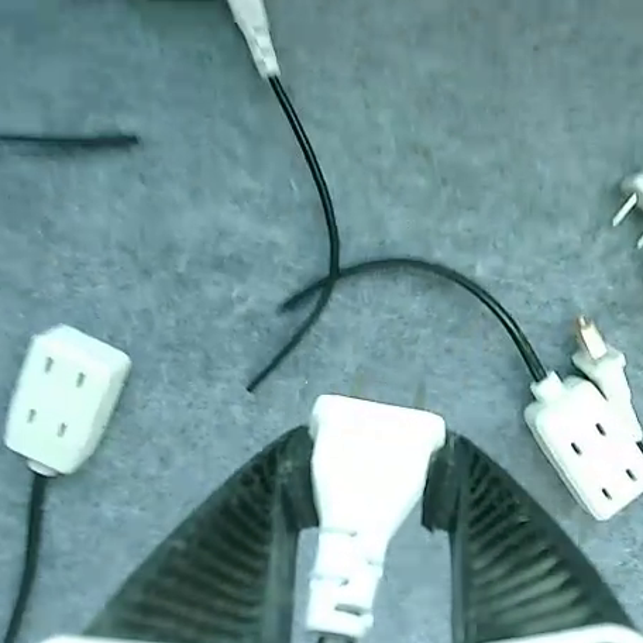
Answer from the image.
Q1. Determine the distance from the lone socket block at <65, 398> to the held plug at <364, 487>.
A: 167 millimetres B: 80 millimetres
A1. A

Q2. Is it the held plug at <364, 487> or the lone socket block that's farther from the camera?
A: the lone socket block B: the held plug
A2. A

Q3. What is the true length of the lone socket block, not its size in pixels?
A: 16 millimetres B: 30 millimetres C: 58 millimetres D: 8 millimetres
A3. C

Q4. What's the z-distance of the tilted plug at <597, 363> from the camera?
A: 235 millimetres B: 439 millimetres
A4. A

